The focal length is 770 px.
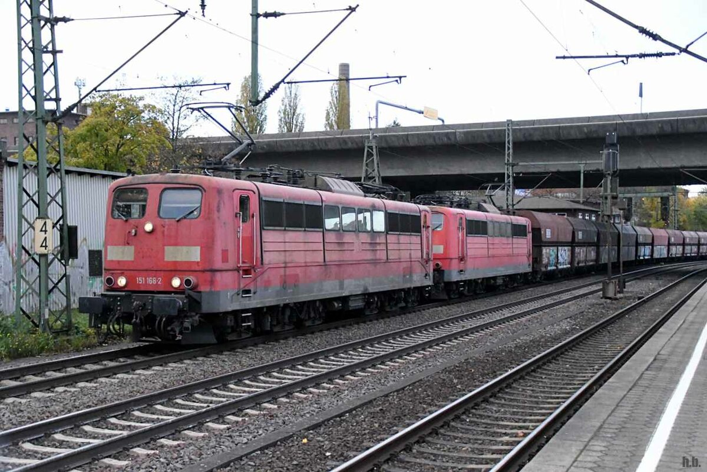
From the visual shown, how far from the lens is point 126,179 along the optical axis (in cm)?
1407

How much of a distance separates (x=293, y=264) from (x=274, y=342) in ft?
5.27

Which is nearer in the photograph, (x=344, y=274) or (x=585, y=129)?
(x=344, y=274)

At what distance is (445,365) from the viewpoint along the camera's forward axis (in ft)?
41.3

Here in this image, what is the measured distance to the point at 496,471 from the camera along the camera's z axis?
6.52 metres

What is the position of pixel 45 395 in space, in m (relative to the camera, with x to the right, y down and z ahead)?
(-3.97, 2.05, 9.86)

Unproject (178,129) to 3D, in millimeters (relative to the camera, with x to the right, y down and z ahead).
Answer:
(-8968, -5441, 39219)

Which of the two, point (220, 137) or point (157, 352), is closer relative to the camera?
point (157, 352)

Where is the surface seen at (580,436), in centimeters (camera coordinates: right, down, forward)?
(222, 196, 749)

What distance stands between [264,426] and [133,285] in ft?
19.5

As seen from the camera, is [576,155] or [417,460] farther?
[576,155]

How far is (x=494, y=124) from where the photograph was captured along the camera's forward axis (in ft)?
128

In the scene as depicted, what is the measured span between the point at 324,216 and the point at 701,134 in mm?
26018

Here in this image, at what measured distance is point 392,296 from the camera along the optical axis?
21.3m

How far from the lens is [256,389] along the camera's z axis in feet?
34.2

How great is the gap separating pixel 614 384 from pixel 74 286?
15.6 m

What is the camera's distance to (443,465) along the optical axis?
278 inches

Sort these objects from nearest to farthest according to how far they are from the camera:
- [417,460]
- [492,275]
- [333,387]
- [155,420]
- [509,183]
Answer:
[417,460]
[155,420]
[333,387]
[492,275]
[509,183]

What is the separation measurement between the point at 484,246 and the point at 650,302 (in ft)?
19.3

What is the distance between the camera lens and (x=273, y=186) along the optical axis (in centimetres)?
1492

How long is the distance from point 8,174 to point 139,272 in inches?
296

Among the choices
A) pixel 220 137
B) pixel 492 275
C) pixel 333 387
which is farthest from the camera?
pixel 220 137

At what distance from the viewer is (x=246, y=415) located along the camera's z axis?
29.3 ft
